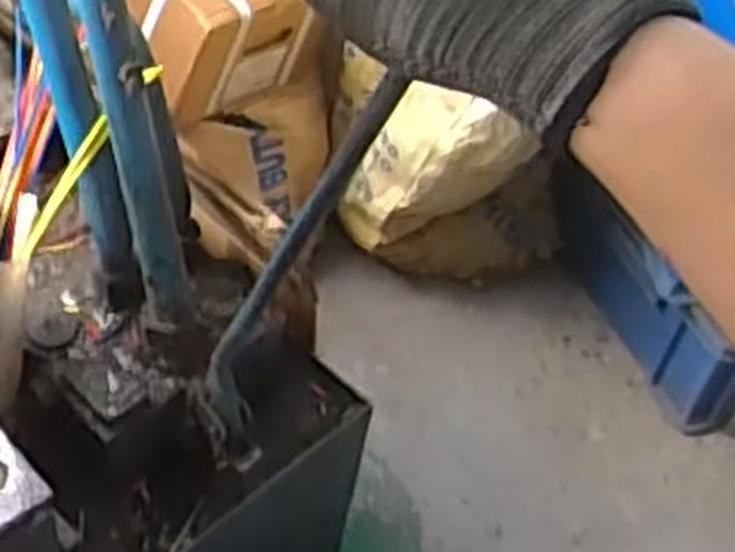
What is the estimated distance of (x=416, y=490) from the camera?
3.867 feet

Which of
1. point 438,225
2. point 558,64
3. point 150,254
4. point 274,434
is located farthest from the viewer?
point 438,225

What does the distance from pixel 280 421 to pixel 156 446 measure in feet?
0.320

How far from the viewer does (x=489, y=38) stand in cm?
35.5

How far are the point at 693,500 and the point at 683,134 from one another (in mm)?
952

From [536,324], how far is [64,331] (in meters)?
0.702

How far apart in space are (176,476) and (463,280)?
0.600 metres

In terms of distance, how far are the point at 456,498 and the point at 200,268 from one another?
1.519ft

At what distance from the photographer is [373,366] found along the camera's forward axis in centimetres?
128.5

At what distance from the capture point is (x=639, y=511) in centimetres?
121.3

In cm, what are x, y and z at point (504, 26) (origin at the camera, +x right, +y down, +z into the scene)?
(4.1, -7.4, 35.2)

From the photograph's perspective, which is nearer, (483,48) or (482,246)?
(483,48)

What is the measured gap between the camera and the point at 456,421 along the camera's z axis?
1.240 m

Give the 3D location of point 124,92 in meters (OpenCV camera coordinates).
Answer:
(-0.133, -0.101, 0.627)

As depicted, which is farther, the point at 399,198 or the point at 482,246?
the point at 482,246

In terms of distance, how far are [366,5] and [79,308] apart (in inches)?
19.19

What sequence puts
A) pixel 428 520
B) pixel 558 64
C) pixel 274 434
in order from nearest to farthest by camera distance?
pixel 558 64 < pixel 274 434 < pixel 428 520

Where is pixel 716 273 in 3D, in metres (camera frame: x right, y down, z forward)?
(0.102, -0.001, 0.357)

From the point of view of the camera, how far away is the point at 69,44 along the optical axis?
0.657m

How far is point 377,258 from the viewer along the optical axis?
132.3cm

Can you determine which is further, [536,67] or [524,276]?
[524,276]

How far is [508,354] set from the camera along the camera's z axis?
4.353 feet

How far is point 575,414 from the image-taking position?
4.192ft
